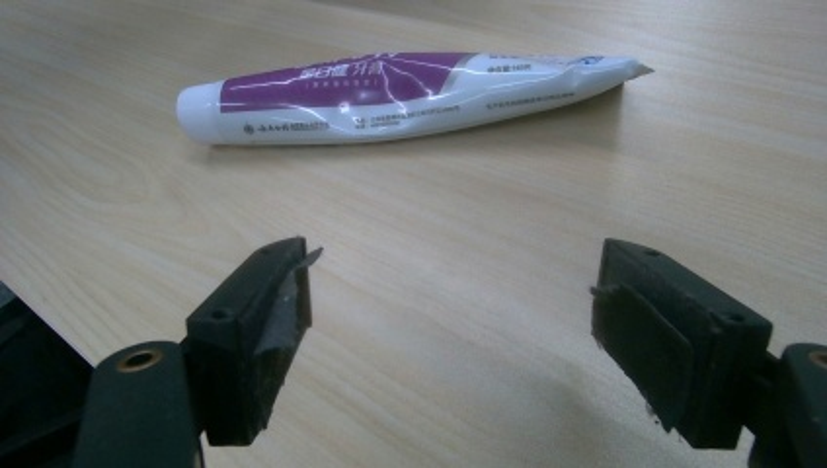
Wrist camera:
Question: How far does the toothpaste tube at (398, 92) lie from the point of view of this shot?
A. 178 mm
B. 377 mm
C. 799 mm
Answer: A

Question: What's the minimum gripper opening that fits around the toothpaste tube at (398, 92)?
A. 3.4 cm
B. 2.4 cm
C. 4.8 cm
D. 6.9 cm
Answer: A

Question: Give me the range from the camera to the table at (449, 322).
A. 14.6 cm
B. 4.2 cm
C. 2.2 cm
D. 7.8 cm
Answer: A

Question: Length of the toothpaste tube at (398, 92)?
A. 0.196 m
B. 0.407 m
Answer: A

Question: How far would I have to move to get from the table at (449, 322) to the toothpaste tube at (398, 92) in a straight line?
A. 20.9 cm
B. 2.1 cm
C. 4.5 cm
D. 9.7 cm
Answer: D

